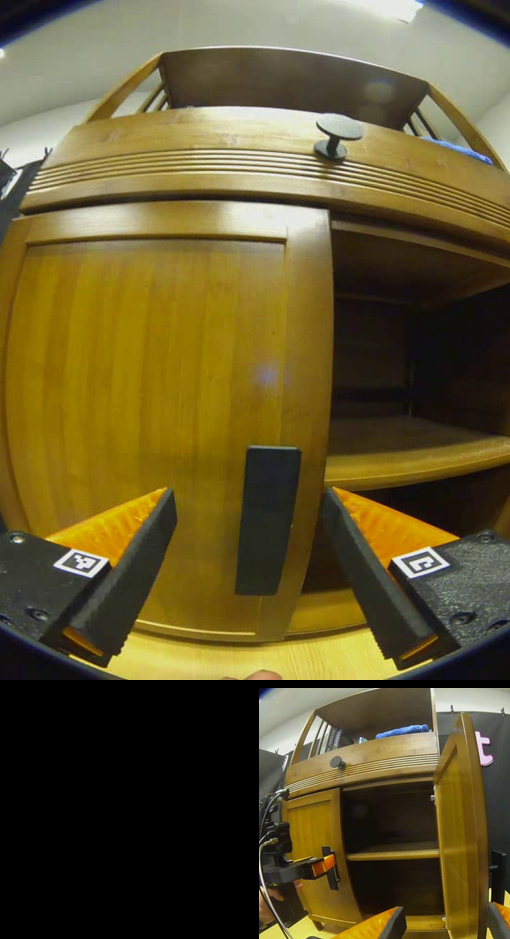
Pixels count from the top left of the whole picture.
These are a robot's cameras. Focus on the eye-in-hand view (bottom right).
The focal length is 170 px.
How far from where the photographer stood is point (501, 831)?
0.83 meters

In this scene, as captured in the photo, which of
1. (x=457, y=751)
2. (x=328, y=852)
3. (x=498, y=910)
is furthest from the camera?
(x=328, y=852)

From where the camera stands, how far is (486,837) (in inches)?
5.10

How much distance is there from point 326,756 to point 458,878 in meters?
0.59

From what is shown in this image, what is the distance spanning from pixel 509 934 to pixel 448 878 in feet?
0.96

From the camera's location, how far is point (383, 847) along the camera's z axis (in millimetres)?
628

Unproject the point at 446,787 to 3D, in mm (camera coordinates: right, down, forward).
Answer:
(104, -53, 276)

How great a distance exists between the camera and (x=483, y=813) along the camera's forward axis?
5.19 inches

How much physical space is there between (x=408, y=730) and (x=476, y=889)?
21.35 inches

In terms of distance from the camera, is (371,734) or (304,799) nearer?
(304,799)

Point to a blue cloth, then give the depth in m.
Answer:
(403, 730), 0.509 m

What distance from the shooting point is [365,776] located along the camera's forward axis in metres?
0.50

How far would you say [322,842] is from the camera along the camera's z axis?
54.9 cm

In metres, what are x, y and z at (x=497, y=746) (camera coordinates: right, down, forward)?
(0.705, -0.561, 0.896)

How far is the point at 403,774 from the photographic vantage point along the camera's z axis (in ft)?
1.53

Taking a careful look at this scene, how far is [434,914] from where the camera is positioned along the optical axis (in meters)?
0.53

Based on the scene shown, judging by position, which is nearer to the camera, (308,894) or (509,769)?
(308,894)

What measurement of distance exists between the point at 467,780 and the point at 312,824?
1.776ft
